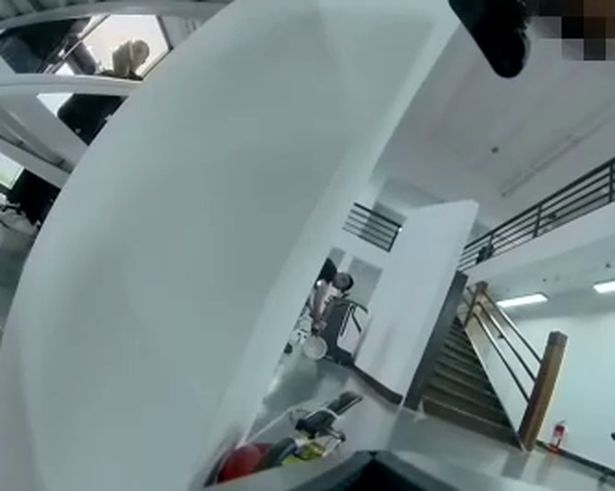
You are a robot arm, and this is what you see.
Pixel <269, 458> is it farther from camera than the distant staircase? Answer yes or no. no
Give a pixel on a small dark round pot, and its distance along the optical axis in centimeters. can't see any small dark round pot
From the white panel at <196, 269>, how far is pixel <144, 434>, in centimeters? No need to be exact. 12 centimeters
